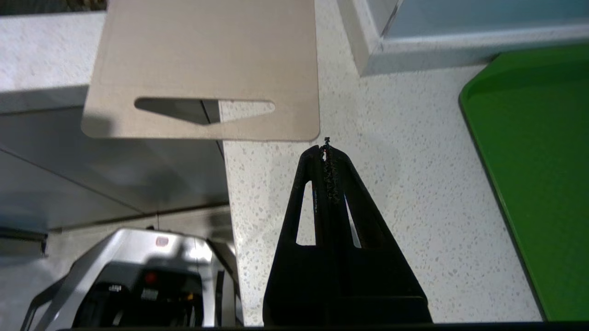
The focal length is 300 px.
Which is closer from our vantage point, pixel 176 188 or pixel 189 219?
pixel 176 188

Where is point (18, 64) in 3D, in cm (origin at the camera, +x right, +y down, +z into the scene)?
(-30.1, -11.2, 31.6)

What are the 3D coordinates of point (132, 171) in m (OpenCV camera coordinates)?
(-0.340, 0.008, 0.609)

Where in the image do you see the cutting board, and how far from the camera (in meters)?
(207, 65), 0.336 meters

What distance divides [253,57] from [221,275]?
2.112 feet

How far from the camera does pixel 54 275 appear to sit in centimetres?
95.4

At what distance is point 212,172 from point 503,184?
0.570 m

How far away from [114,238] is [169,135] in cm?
66.5

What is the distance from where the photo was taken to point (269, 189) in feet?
0.962

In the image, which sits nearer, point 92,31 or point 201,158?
point 92,31

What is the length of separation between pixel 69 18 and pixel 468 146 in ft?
1.596

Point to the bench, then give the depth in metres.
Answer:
(395, 193), 0.307 metres

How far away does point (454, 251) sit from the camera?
0.952 ft

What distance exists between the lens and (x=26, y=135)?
1.332 ft

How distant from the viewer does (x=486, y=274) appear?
285 millimetres

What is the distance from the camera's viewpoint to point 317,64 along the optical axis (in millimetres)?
357

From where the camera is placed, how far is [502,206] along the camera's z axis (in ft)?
0.999

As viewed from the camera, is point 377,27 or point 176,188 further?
point 176,188

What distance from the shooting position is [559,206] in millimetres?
312
